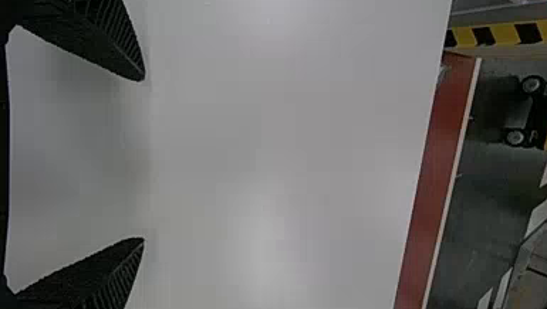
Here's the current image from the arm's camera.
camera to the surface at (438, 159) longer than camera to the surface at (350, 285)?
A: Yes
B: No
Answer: A: Yes
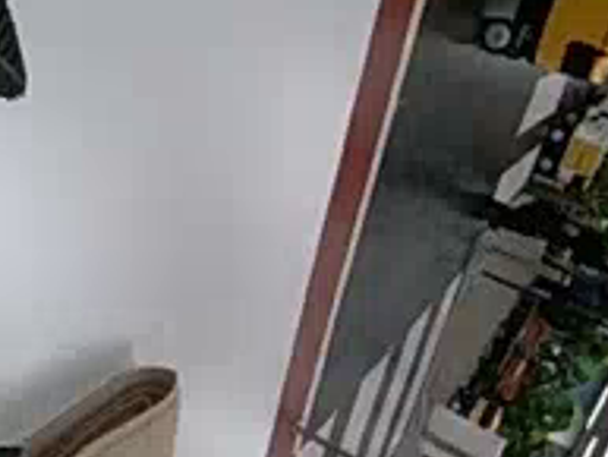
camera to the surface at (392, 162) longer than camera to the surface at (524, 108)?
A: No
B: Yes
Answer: A: No
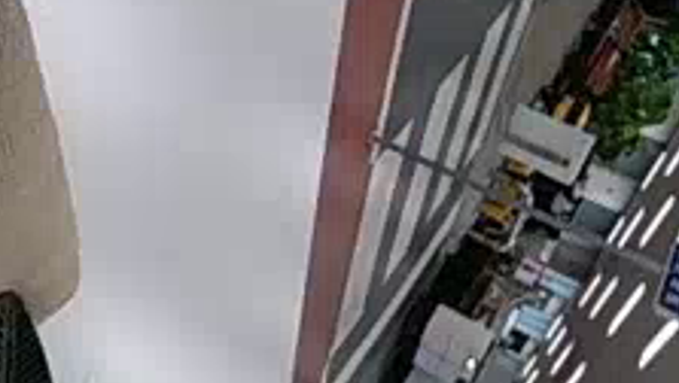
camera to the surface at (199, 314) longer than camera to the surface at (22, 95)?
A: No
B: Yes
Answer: B: Yes
